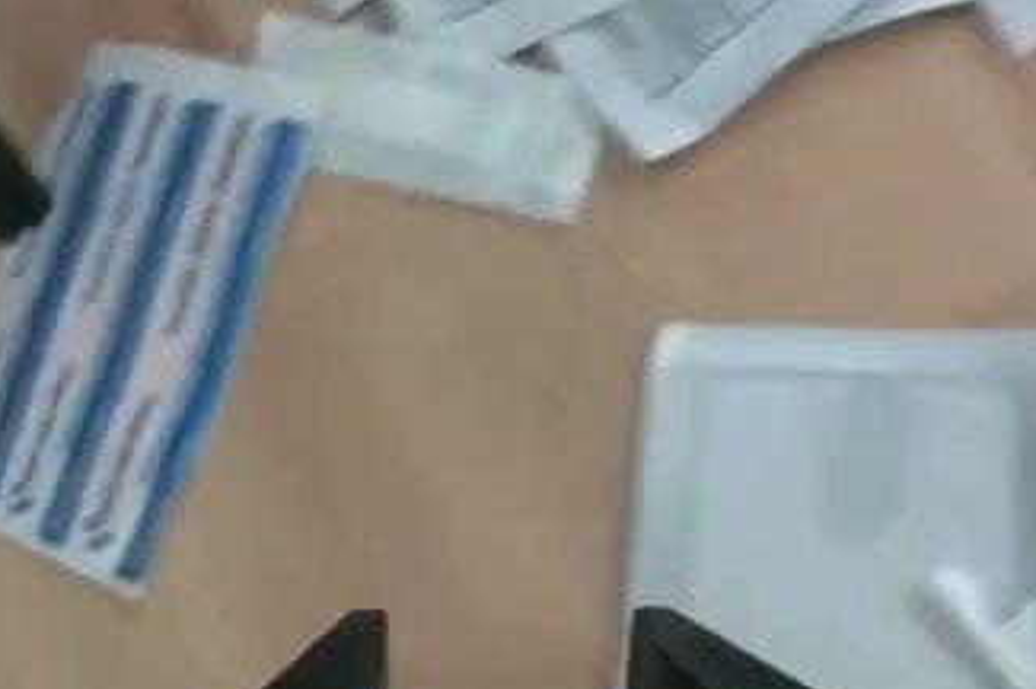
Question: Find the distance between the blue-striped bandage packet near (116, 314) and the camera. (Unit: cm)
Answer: 17.8 centimetres, roughly.

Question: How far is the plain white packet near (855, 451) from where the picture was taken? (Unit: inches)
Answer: 5.4 inches, roughly.

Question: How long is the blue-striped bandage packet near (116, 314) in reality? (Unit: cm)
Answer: Estimated 8.9 centimetres.

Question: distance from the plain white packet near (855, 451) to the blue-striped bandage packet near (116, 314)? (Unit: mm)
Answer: Around 120 millimetres.

